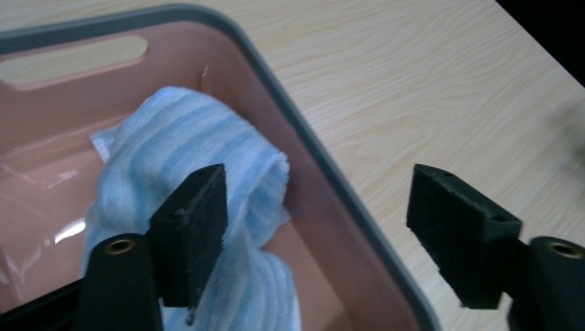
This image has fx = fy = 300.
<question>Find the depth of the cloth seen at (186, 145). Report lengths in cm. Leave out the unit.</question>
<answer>16.1</answer>
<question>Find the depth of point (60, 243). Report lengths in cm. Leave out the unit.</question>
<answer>19.9</answer>
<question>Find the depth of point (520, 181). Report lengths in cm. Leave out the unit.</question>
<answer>34.5</answer>
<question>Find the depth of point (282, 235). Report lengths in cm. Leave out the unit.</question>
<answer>24.1</answer>
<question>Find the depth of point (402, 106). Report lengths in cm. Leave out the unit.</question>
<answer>34.5</answer>
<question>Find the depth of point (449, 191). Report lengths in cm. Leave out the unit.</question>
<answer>8.0</answer>
